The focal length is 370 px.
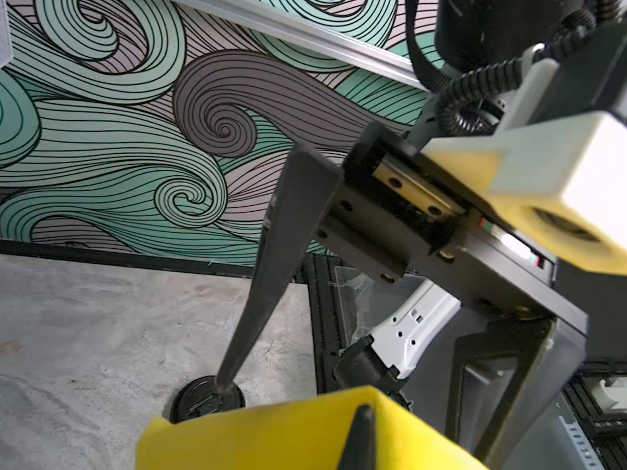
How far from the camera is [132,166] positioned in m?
0.643

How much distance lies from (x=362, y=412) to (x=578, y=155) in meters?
0.069

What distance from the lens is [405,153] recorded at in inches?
5.30

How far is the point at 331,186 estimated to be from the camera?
0.415 feet

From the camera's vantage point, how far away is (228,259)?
785 millimetres

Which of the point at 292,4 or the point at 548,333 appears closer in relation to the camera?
the point at 548,333

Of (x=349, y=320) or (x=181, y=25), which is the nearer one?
(x=181, y=25)

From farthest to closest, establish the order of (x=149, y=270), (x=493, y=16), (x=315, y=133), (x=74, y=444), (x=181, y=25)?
(x=149, y=270)
(x=315, y=133)
(x=181, y=25)
(x=74, y=444)
(x=493, y=16)

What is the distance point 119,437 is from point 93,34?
0.471 meters

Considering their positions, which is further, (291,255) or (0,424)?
(0,424)

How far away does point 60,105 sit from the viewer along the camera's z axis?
1.888 feet

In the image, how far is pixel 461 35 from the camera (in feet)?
0.489

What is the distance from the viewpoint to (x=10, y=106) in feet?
1.873

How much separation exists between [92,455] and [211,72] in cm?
46.9

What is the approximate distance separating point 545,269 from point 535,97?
0.083m

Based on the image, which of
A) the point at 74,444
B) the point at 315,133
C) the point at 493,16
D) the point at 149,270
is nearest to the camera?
the point at 493,16

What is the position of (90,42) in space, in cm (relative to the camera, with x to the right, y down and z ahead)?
(-28.7, -23.8, 52.5)

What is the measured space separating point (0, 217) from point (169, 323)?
12.77 inches

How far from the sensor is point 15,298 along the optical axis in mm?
586

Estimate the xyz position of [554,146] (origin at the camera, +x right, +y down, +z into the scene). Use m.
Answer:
(0.050, -0.017, 0.069)

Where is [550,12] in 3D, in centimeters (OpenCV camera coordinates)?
(9.2, -8.0, 12.7)

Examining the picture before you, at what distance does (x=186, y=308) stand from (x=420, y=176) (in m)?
0.566

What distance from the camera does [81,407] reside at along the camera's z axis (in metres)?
0.509
